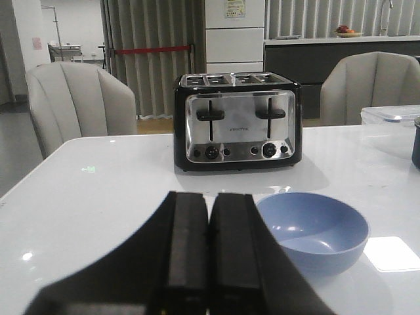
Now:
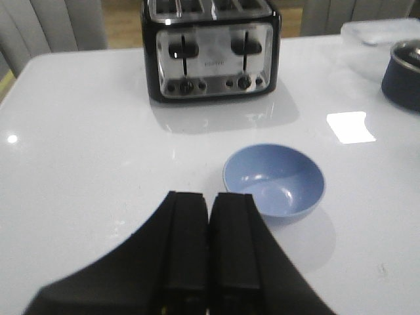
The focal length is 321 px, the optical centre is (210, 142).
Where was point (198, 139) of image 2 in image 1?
hidden
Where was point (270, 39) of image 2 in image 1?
[293, 106]
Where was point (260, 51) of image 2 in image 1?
[283, 116]
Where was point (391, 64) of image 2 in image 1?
[417, 134]
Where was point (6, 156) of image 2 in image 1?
[23, 207]
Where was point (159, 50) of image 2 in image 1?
[188, 114]
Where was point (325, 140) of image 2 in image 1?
[361, 203]
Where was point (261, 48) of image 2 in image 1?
[284, 114]
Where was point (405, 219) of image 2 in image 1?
out of view
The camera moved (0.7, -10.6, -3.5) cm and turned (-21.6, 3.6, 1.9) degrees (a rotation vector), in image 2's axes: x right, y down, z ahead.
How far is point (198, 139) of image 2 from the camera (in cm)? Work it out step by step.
Same point in image 1: hidden, so can't triangulate
Estimated depth: about 57.4 cm
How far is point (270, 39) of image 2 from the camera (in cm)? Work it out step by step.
Same point in image 1: (293, 106)
Lens distortion: small
Without the rotation = (293, 106) rotated by (21.6, -3.6, -1.9) degrees = (277, -30)
Parallax in y = -30 - 39 = -69 px
Pixels from centre = -30 - 142 = -172 px
Depth = (focal length * move down - pixels from centre * move ahead) / parallax = (321 * (-10.6) - (-172) * (-3.5)) / (-69) = (-3402.6 - 602) / (-69) = -4004.6 / (-69) = 58.0 cm
